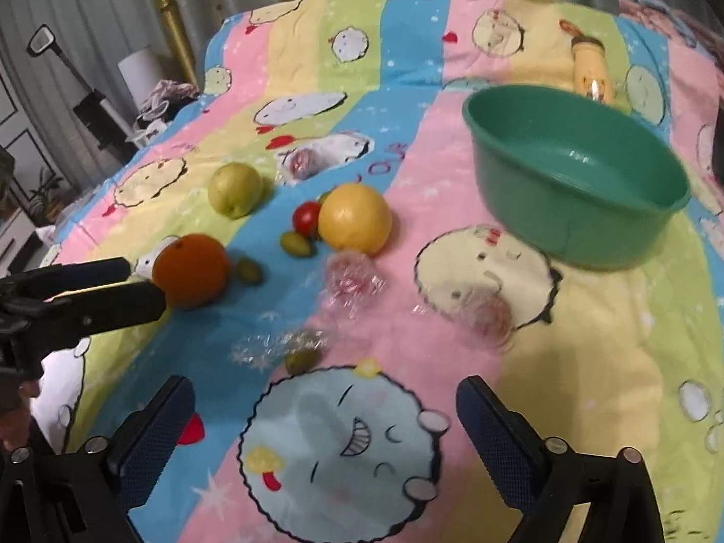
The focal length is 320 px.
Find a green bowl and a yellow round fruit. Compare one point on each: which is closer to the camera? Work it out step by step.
Green bowl: at (566, 188), depth ≈ 12.8 cm
Yellow round fruit: at (354, 216), depth ≈ 20.9 cm
Compare the depths: 12.8 < 20.9
Closer: green bowl
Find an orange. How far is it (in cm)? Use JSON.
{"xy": [192, 269], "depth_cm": 21.6}
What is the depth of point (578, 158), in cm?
23.1
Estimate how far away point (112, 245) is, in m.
0.352
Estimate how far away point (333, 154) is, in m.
0.345
